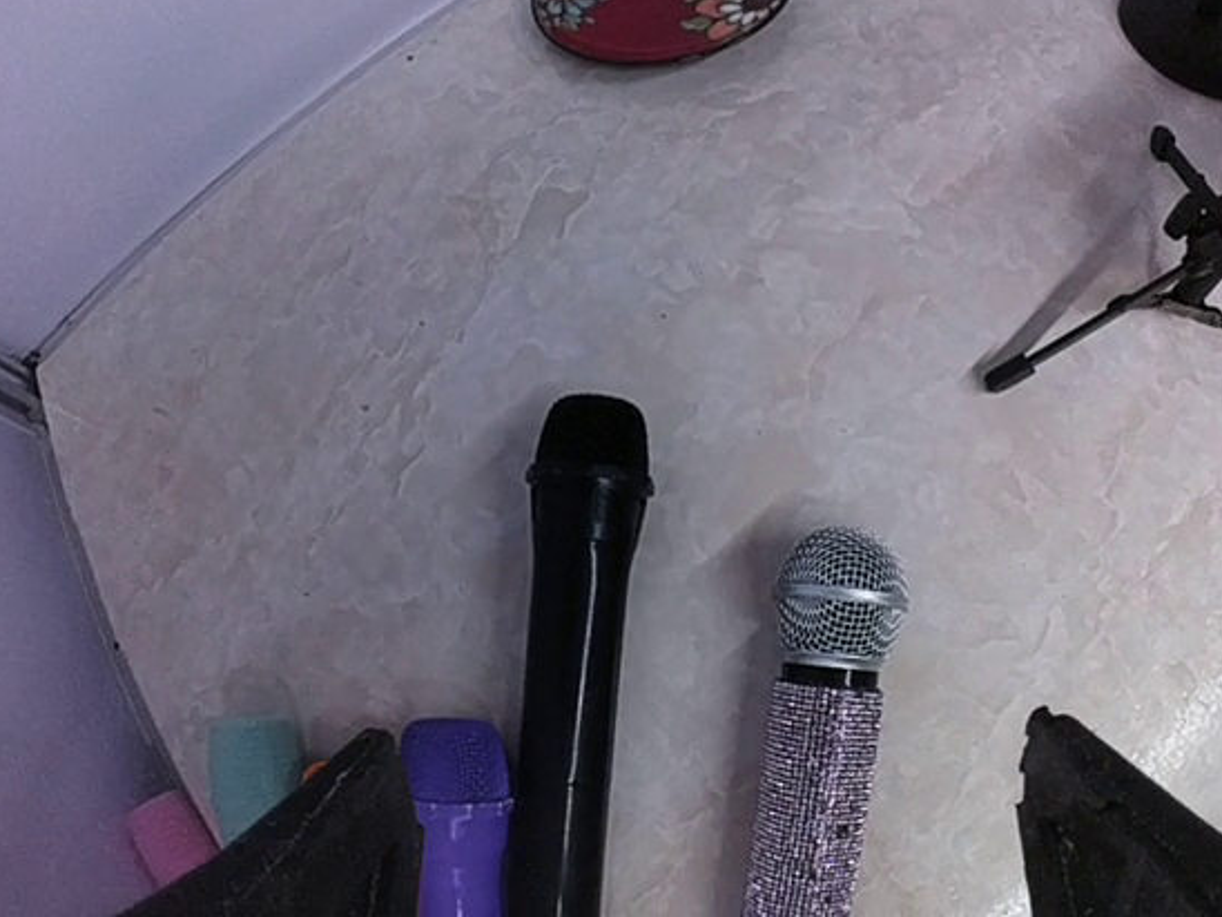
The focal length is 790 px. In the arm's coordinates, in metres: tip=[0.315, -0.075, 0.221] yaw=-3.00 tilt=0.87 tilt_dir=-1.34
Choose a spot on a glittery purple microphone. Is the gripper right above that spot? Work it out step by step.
Glittery purple microphone: at (841, 594)
Where the gripper would land: (769, 732)
Error right in the picture: about 0.027 m
Error up in the picture: about 0.047 m
Picture right, in the arm's axes = (cos(yaw), sin(yaw)) = (cos(-3.00), sin(-3.00)) = (-0.990, -0.141)
Picture up, in the arm's axes = (-sin(yaw), cos(yaw)) = (0.141, -0.990)
Move = error right * picture right + error up * picture up = 0.027 * (-0.990, -0.141) + 0.047 * (0.141, -0.990) = (-0.020, -0.050) m
Goal = tip + move = (0.315, -0.075) + (-0.020, -0.050) = (0.295, -0.125) m
Distance to move = sqrt((-0.020)^2 + (-0.050)^2) = 0.054 m
Lined up (within 0.02 m)? 0.054 >= 0.02, so no
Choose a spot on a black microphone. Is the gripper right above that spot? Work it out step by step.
Black microphone: at (587, 476)
Where the gripper would land: (769, 732)
Error right in the picture: about -0.063 m
Error up in the picture: about 0.093 m
Picture right, in the arm's axes = (cos(yaw), sin(yaw)) = (cos(-3.00), sin(-3.00)) = (-0.990, -0.141)
Picture up, in the arm's axes = (-sin(yaw), cos(yaw)) = (0.141, -0.990)
Move = error right * picture right + error up * picture up = -0.063 * (-0.990, -0.141) + 0.093 * (0.141, -0.990) = (0.075, -0.083) m
Goal = tip + move = (0.315, -0.075) + (0.075, -0.083) = (0.390, -0.158) m
Distance to move = sqrt(0.075^2 + (-0.083)^2) = 0.112 m
Lined up (within 0.02 m)? 0.112 >= 0.02, so no
